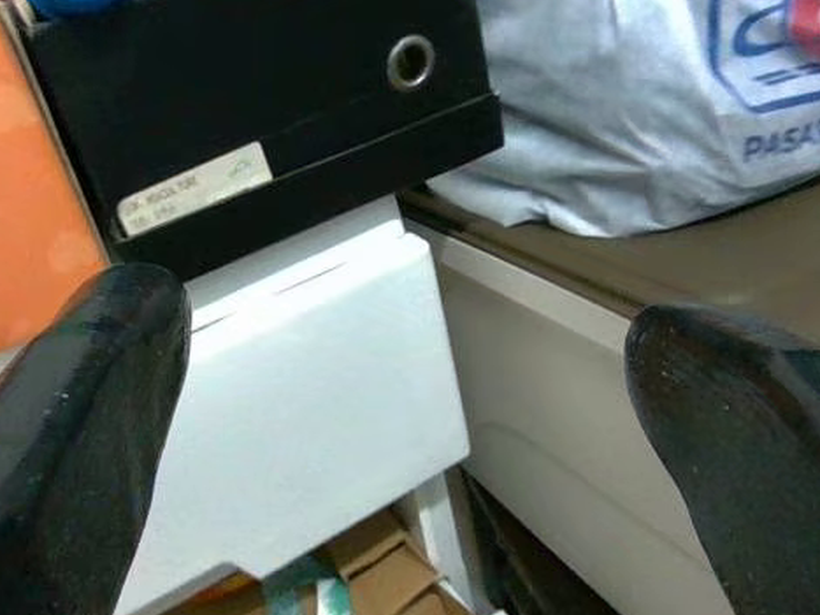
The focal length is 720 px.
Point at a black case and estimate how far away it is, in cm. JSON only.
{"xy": [267, 55], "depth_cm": 30.7}
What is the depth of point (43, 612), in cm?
6.1
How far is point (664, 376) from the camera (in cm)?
9.2
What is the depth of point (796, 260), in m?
0.347
